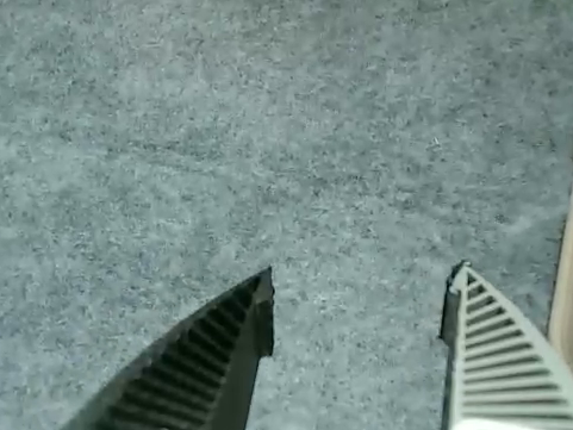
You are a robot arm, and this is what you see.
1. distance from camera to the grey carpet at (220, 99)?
Its depth is about 216 mm.
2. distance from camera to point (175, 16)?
Its depth is about 228 mm.
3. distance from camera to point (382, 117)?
Its depth is about 206 mm.
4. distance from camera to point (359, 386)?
Its depth is about 184 mm.
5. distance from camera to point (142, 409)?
Its depth is about 88 mm.
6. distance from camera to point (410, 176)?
Its depth is about 199 mm.
